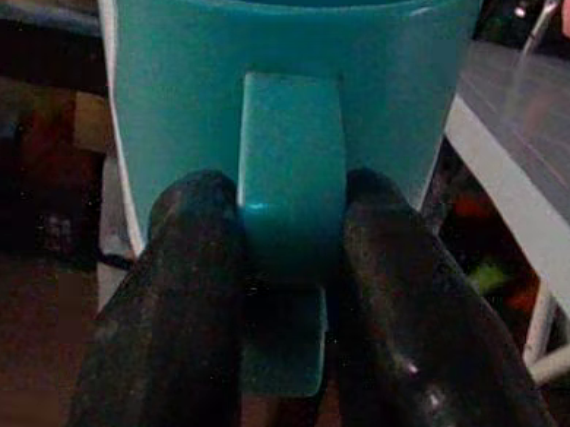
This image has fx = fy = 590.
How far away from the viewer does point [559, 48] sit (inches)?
35.5in
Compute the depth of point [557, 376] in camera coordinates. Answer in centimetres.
68.4cm
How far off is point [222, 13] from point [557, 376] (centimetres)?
70.4cm
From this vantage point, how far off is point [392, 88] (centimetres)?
10.1cm
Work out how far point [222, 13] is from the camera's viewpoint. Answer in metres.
0.086m
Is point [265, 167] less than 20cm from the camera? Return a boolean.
true
